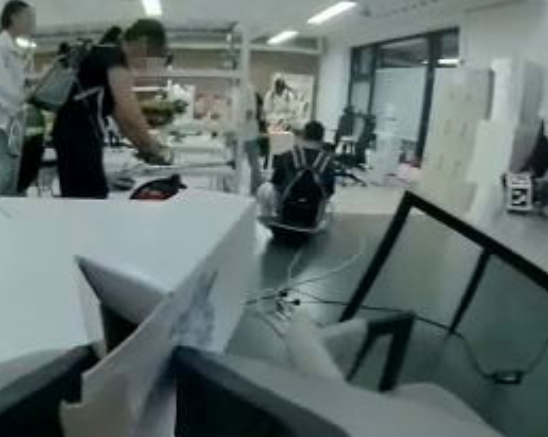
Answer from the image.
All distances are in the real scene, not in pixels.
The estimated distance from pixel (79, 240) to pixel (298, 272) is 6 feet.
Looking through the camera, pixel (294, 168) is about 8 feet away.
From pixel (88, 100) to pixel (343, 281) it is 6 feet.
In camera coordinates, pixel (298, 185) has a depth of 8 feet.
